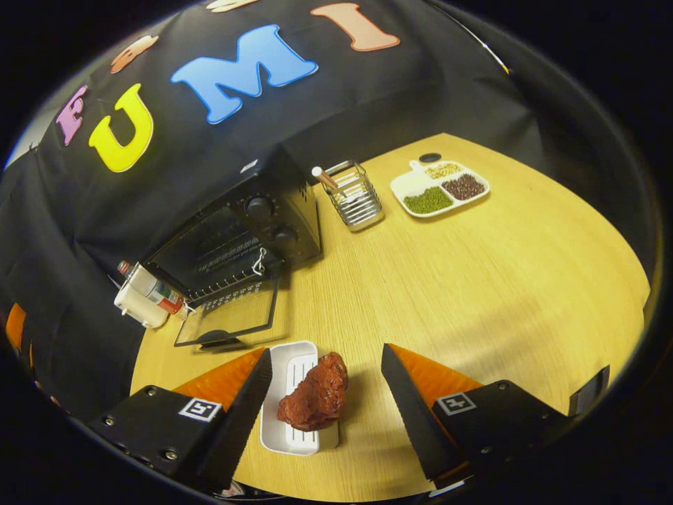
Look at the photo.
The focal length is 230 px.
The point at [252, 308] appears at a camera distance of 12.7 inches.
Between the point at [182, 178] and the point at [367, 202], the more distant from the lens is the point at [182, 178].
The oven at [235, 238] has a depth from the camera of 18.6 inches.
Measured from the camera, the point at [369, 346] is 8.8 inches away.
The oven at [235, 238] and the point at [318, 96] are 18.0 inches apart.
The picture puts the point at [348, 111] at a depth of 18.9 inches.
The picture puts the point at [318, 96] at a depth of 17.5 inches.
